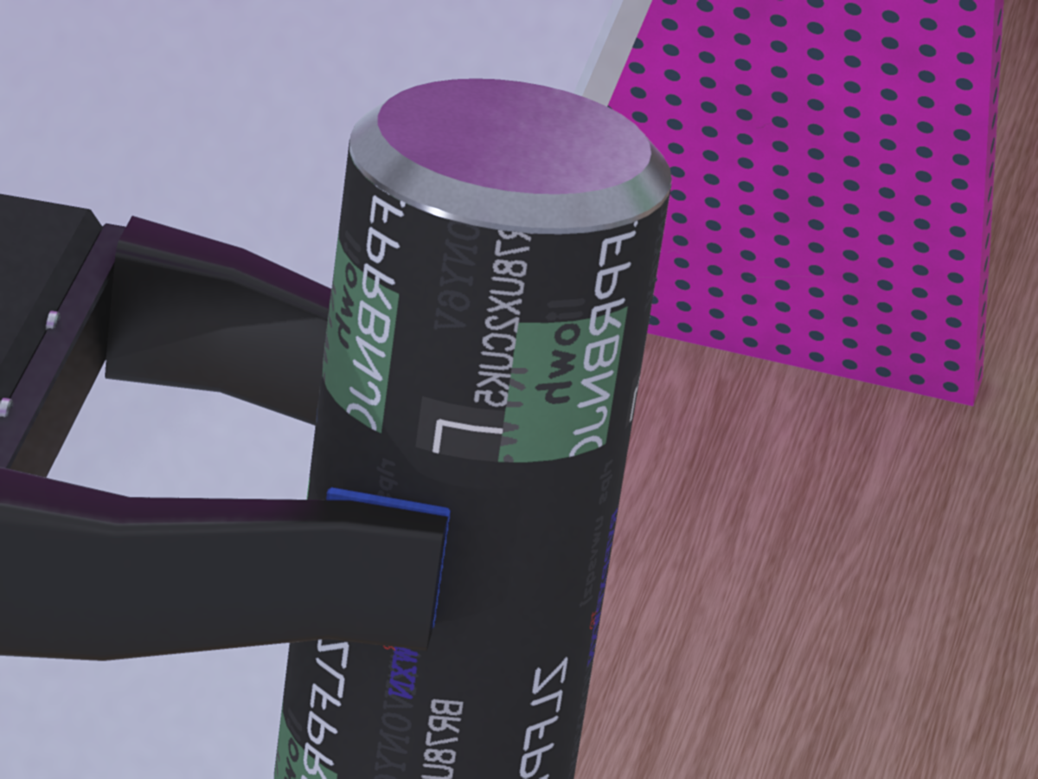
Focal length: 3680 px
Give an estimate of the distance between the surface at x=347, y=170 and the can at x=481, y=418. Give it in m. Number only.
0.046
Say how far the surface at x=195, y=492 is from the surface at x=702, y=16. Give it in m. Number only.
0.830
How much distance lies between the surface at x=531, y=334 and the surface at x=37, y=207, point to point, in m? Number only.
0.131
